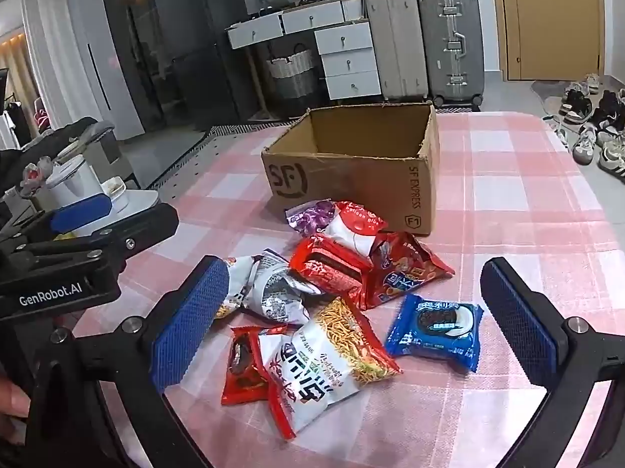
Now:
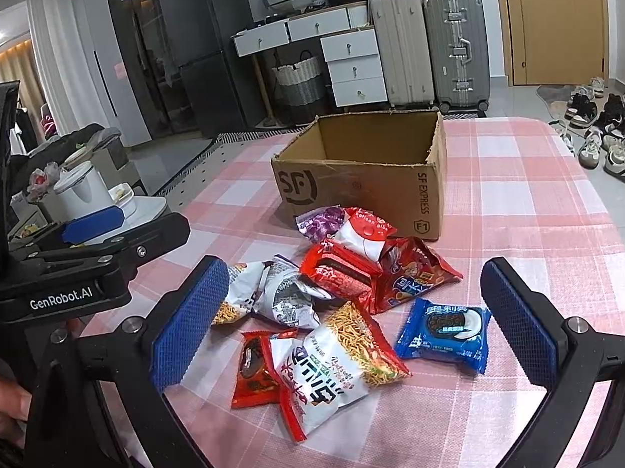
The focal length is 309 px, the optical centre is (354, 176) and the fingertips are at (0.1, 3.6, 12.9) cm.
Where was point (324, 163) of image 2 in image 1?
[314, 157]
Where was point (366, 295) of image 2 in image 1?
[356, 291]
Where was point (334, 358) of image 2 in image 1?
[324, 355]
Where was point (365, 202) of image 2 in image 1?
[356, 196]
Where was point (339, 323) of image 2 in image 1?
[328, 319]
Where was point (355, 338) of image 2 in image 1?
[344, 335]
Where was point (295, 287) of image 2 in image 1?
[285, 282]
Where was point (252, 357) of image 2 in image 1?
[242, 353]
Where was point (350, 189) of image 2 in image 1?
[341, 183]
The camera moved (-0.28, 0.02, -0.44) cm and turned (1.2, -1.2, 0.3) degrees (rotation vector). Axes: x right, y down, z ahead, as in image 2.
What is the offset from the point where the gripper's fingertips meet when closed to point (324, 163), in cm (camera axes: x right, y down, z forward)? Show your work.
Same point in image 1: (314, 157)
Lens distortion: small
With the camera's turn undone = (314, 157) rotated by (-1.2, 1.2, -0.3) degrees = (321, 164)
Disparity in x = 321 - 324 = -3 px, too small to triangulate
Depth by eye ≈ 33.3 cm
Right of the camera = (x - centre x) * depth / focal length = (324 - 354) * 33.3 / 309 = -3.2 cm
Down from the camera = (y - centre y) * depth / focal length = (163 - 176) * 33.3 / 309 = -1.4 cm
From the fingertips = (right, down, depth) - fingertips = (-3.2, -1.4, 33.3) - (0.1, 3.6, 12.9) = (-3.3, -5.0, 20.4) cm
If I closed now, would that point be between the fingertips? no
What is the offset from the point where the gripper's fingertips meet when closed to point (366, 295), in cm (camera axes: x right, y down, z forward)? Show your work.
Same point in image 1: (356, 291)
Lens distortion: small
With the camera's turn undone = (356, 291) rotated by (-1.2, 1.2, -0.3) degrees = (363, 298)
Disparity in x = 363 - 366 = -3 px, too small to triangulate
Depth by eye ≈ 27.2 cm
Right of the camera ≈ 1.0 cm
Down from the camera ≈ 11.1 cm
From the fingertips = (right, down, depth) - fingertips = (1.0, 11.1, 27.2) - (0.1, 3.6, 12.9) = (0.9, 7.5, 14.3) cm
If I closed now, would that point be between the fingertips? no
